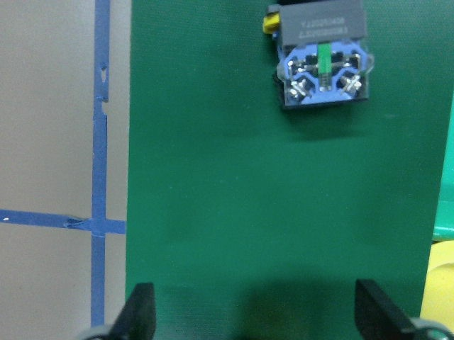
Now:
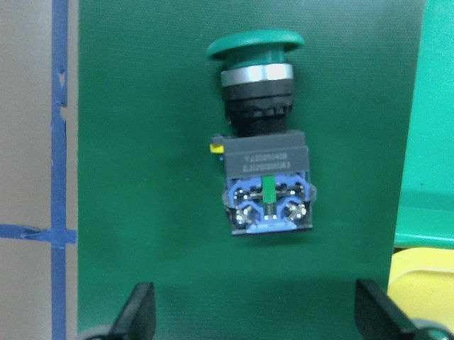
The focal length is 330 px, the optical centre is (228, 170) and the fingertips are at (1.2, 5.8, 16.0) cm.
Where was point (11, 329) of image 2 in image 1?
[52, 314]
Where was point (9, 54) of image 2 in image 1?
[54, 53]
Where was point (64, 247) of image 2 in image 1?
[104, 236]
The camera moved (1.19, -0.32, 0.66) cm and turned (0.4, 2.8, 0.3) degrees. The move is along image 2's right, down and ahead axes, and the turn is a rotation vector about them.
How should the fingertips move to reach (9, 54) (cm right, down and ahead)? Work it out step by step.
In image 1: (54, 53)
Lens distortion: small
With the camera's turn undone = (54, 53) rotated by (-0.4, -2.8, -0.3) degrees = (33, 53)
Parallax in x = 33 - 9 = 24 px
Pixels from centre = 33 - 228 = -195 px
Depth = (focal length * move right - pixels from centre * move ahead) / parallax = (330 * 1.19 - (-195) * 0.66) / 24 = (392.7 - (-128.7)) / 24 = 521.4 / 24 = 21.7 cm
Right of the camera = (x - centre x) * depth / focal length = (9 - 228) * 21.7 / 330 = -14.4 cm
Down from the camera = (y - centre y) * depth / focal length = (54 - 170) * 21.7 / 330 = -7.6 cm
From the fingertips = (right, down, depth) - fingertips = (-14.4, -7.6, 21.7) - (1.2, 5.8, 16.0) = (-15.6, -13.4, 5.7) cm
Would the fingertips close on that exact spot? no
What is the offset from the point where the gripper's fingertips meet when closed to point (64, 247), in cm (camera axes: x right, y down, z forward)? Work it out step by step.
In image 1: (104, 236)
Lens distortion: small
With the camera's turn undone = (104, 236) rotated by (-0.4, -2.8, -0.3) degrees = (85, 240)
Parallax in x = 85 - 64 = 21 px
Pixels from centre = 85 - 228 = -143 px
Depth = (focal length * move right - pixels from centre * move ahead) / parallax = (330 * 1.19 - (-143) * 0.66) / 21 = (392.7 - (-94.38)) / 21 = 487.08 / 21 = 23.2 cm
Right of the camera = (x - centre x) * depth / focal length = (64 - 228) * 23.2 / 330 = -11.5 cm
Down from the camera = (y - centre y) * depth / focal length = (247 - 170) * 23.2 / 330 = 5.4 cm
From the fingertips = (right, down, depth) - fingertips = (-11.5, 5.4, 23.2) - (1.2, 5.8, 16.0) = (-12.7, -0.4, 7.2) cm
Would the fingertips close on that exact spot? no
